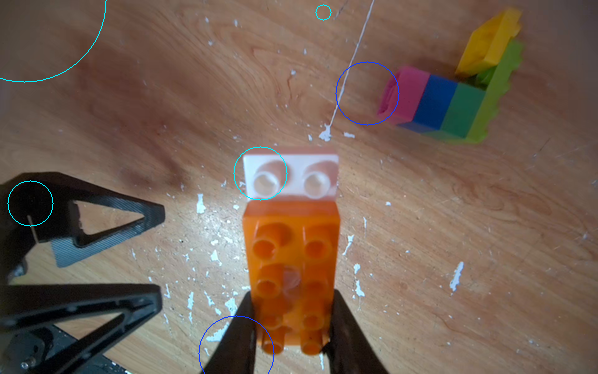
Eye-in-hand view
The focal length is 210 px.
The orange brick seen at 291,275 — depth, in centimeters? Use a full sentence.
From the lens, the orange brick seen at 291,275 is about 7.6 cm away.

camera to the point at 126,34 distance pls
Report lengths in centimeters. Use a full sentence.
In this image, the depth of the point at 126,34 is roughly 19.8 cm.

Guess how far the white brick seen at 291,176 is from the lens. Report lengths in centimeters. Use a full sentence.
The picture puts the white brick seen at 291,176 at a depth of 7.4 cm.

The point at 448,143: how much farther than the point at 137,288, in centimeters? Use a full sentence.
Measured from the camera, the point at 448,143 sits behind the point at 137,288 by 7.3 cm.

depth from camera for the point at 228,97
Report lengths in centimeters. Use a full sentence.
Measured from the camera, the point at 228,97 is 19.6 cm away.

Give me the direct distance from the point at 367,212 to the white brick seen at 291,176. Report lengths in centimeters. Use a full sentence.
distance from the point at 367,212 to the white brick seen at 291,176 is roughly 14.4 cm

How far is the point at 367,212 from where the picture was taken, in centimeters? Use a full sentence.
From the lens, the point at 367,212 is about 19.6 cm away.

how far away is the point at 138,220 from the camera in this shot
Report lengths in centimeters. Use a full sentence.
The distance between the lens and the point at 138,220 is 17.5 cm.

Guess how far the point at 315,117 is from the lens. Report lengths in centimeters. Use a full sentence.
The camera is separated from the point at 315,117 by 19.0 cm.

